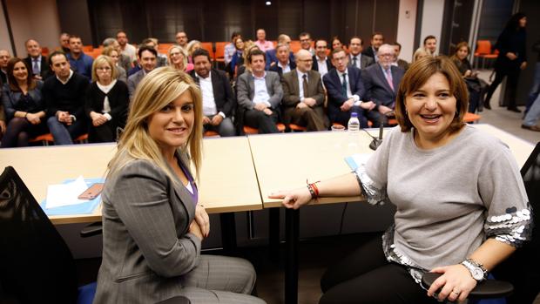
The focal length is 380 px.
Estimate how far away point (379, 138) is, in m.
2.414
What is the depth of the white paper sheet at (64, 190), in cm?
182.1
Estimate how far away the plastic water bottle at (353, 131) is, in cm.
259.0
